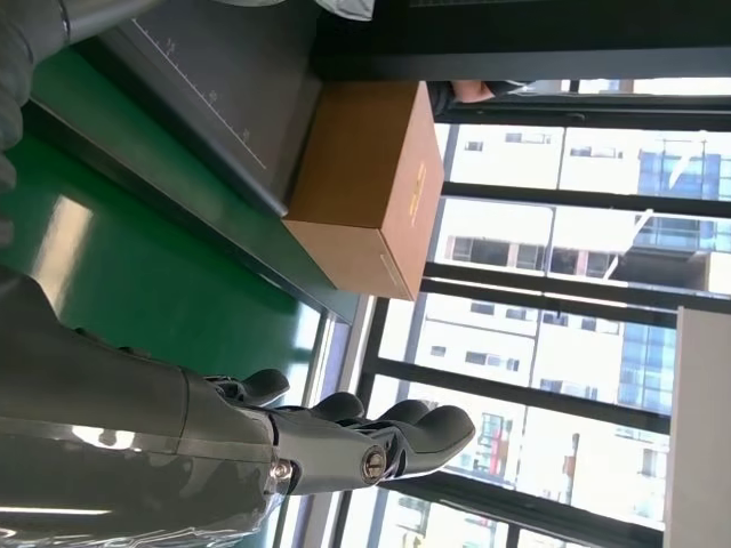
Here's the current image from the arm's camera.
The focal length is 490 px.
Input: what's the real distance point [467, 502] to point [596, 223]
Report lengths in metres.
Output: ~1.63 m
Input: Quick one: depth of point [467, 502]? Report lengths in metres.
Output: ~2.43 m
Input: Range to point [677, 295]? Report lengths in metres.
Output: ~2.47 m
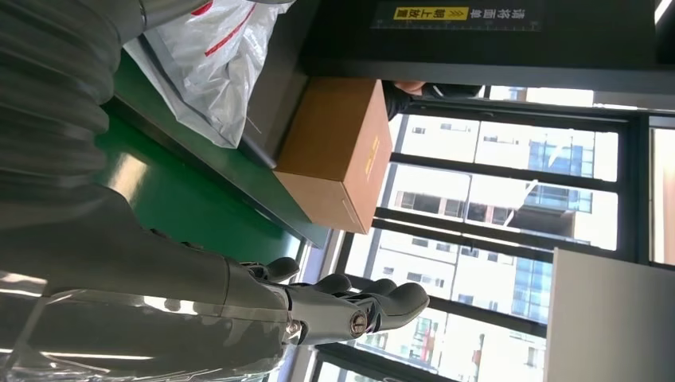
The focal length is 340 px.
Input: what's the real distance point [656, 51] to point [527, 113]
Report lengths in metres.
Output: ~2.83 m
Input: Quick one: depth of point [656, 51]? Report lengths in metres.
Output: ~0.34 m
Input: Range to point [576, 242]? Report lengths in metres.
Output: ~2.37 m
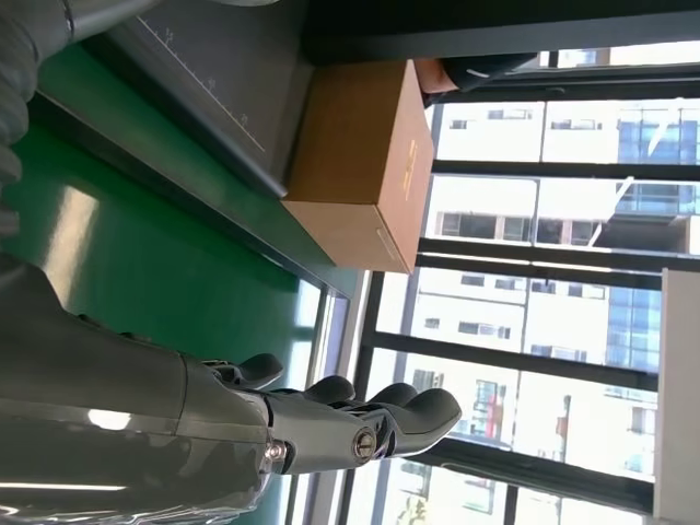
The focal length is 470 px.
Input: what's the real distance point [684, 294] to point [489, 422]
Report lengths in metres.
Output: ~1.10 m
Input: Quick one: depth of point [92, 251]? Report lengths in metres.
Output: ~0.36 m
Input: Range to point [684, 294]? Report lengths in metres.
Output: ~2.12 m
